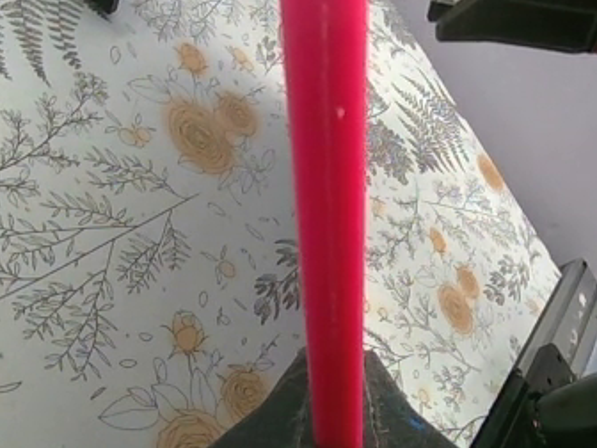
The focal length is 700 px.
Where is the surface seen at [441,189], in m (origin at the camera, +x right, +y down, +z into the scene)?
(0.116, -0.028, 0.561)

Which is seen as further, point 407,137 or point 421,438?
point 407,137

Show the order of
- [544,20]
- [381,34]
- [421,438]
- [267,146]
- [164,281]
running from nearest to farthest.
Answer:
[421,438] → [164,281] → [544,20] → [267,146] → [381,34]

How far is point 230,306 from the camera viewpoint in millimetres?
327

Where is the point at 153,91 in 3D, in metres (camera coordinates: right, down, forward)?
(-0.073, -0.066, 0.365)

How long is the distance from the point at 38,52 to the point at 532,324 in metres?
0.423

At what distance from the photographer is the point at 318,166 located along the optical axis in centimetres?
6.4

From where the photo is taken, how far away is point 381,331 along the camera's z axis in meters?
0.403

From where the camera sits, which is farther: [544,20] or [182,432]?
[544,20]

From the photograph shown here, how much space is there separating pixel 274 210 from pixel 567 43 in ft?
0.585

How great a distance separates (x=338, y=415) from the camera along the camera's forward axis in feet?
0.283

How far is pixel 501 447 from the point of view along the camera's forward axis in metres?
0.427

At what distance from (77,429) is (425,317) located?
0.258 m

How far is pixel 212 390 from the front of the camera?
295 millimetres

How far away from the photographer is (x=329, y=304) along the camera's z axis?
0.074 metres

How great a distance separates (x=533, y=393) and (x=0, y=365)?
37.4cm

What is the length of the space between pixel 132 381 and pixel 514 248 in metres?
0.429

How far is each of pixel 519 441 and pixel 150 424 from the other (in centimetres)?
27.8

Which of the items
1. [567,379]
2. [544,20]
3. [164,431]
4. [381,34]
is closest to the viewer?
[164,431]

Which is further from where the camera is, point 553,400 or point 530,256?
point 530,256

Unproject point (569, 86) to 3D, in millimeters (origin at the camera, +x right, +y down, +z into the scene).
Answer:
(263, -134, 670)

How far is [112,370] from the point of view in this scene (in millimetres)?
266

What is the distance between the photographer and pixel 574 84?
66.8 cm
